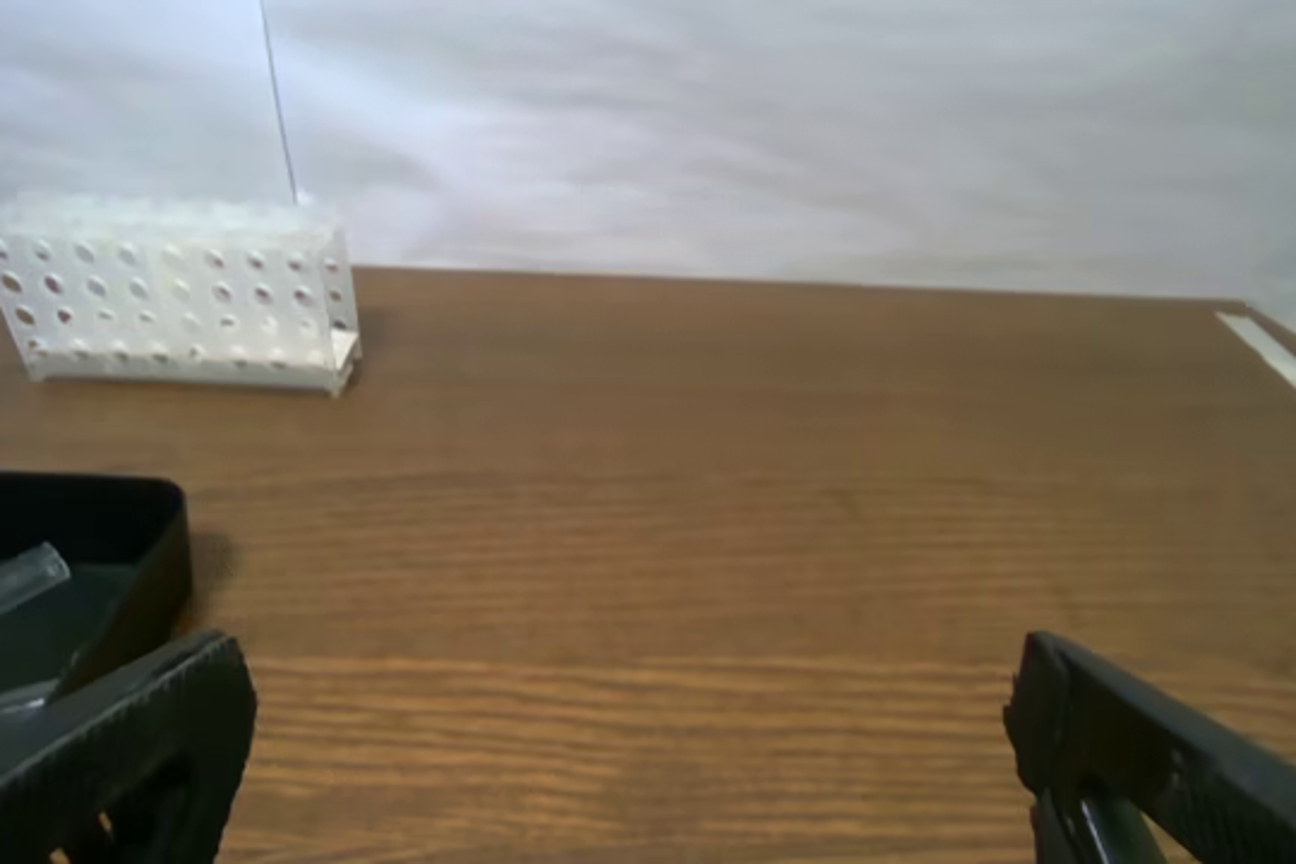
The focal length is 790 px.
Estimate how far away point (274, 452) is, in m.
0.403
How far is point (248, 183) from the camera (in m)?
0.565
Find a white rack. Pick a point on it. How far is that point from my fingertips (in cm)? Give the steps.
Where the fingertips would meet: pixel (635, 673), depth ≈ 9.8 cm
White rack: pixel (154, 289), depth ≈ 41.9 cm
Ahead = object depth - fingertip depth = 41.9 - 9.8 = 32.1 cm
Right of the fingertips ≈ -25.8 cm
Down from the fingertips ≈ -11.0 cm
Straight-line distance = sqrt(ahead^2 + right^2 + down^2) = sqrt(32.1^2 + (-25.8)^2 + (-11.0)^2) = 42.6 cm
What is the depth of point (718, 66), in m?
0.533
